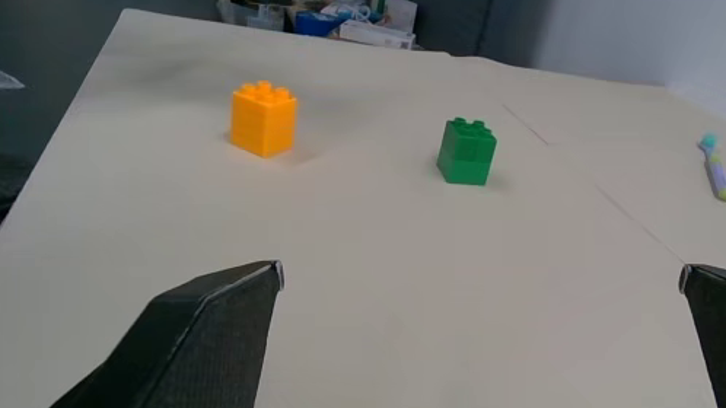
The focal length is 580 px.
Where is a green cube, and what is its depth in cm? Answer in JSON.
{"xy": [467, 150], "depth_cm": 40.9}
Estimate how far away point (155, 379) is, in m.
0.060
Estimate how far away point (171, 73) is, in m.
0.468
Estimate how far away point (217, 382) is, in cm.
7.4
